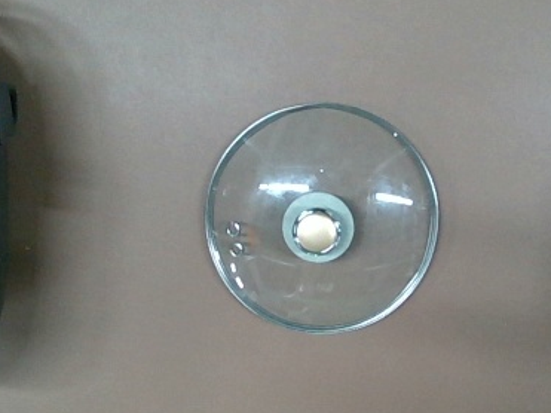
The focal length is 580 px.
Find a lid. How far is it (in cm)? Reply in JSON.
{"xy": [324, 198], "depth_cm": 56.4}
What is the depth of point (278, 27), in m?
0.565
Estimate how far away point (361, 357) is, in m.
0.633
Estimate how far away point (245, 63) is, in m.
0.573
